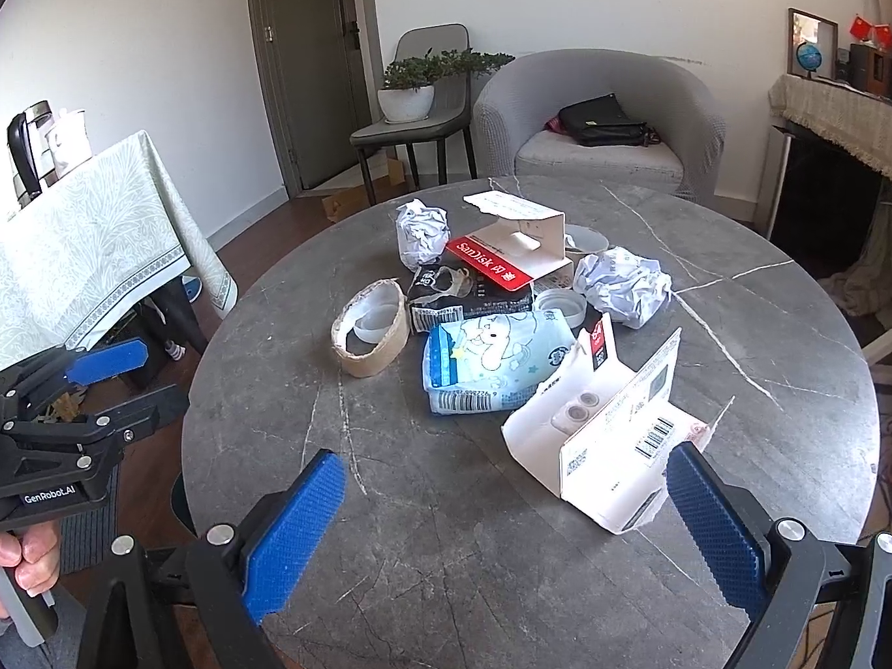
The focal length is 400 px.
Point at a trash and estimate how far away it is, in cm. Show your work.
Pixel: (626, 285)
Edge pixels: (582, 259), (661, 304)
Size in the image = sqrt((661 - 582)**2 + (304 - 259)**2) = 91 px
Real size ~ 5.3 cm
Depth = focal length * real size / size in the image = 400 * 5.3 / 91 = 23.3 cm
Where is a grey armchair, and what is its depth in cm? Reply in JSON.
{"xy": [655, 91], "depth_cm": 111.7}
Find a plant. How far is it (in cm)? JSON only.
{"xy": [408, 73], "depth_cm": 114.1}
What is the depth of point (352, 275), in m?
0.304
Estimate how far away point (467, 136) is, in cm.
156.2
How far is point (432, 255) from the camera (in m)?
0.271
